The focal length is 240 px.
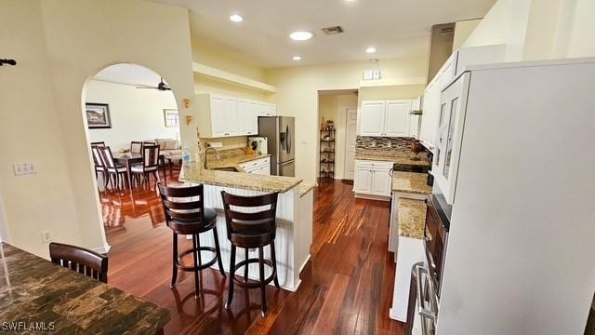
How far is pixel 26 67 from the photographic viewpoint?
227 cm

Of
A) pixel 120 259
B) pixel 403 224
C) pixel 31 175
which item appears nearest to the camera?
pixel 403 224

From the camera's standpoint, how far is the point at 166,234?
3.52m

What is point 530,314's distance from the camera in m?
0.89

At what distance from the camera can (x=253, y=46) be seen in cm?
430

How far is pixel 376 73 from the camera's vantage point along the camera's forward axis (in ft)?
16.1

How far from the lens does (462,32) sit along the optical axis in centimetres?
316

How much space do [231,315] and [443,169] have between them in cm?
197

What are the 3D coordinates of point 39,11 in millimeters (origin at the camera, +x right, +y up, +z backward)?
(-2460, 1485, -2312)

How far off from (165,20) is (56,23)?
39.3 inches

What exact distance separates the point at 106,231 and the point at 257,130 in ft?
10.5

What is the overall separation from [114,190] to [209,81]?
3.72 meters

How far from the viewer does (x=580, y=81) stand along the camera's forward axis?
2.46ft

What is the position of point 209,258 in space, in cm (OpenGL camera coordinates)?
(-102, -105, -280)

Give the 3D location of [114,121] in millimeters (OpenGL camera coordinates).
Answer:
(-5385, 1357, -7148)

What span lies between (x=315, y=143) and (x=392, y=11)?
3.33 meters

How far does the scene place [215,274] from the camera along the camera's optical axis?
8.59ft

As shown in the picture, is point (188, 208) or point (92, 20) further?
point (92, 20)

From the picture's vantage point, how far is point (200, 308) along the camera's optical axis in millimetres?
2117

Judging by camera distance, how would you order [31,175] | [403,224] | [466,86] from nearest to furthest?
[466,86], [403,224], [31,175]

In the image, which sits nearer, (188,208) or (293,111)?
(188,208)

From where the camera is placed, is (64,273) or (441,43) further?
(441,43)

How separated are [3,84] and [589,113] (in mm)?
3820
